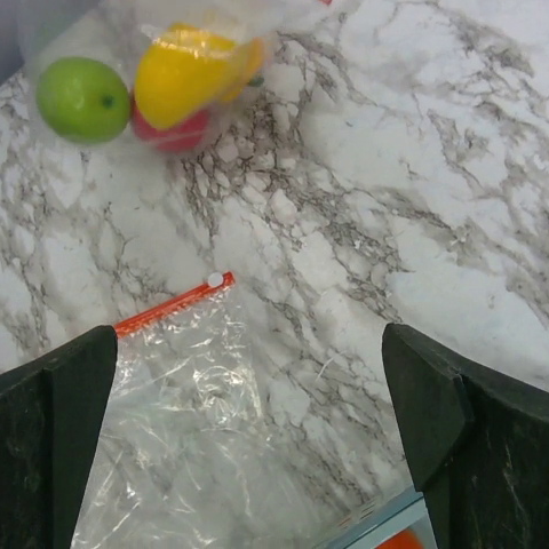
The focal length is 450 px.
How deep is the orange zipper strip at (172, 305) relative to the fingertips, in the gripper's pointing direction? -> about 19.0 centimeters
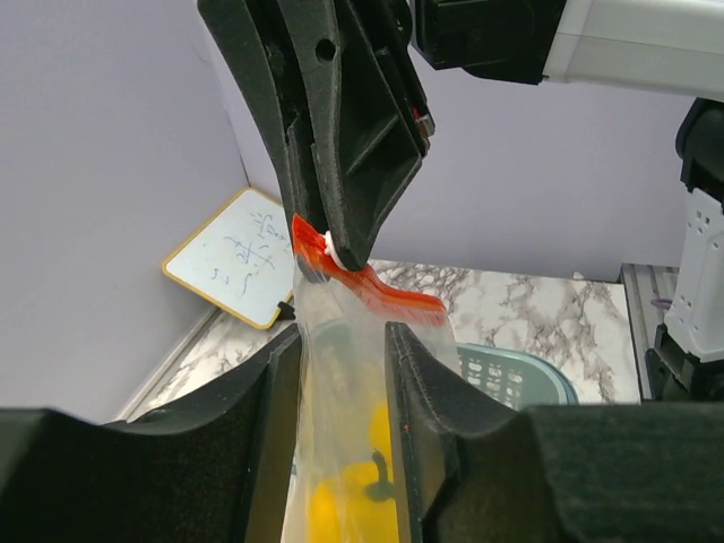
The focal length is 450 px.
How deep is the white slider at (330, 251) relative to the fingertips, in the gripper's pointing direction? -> about 2.5 centimeters
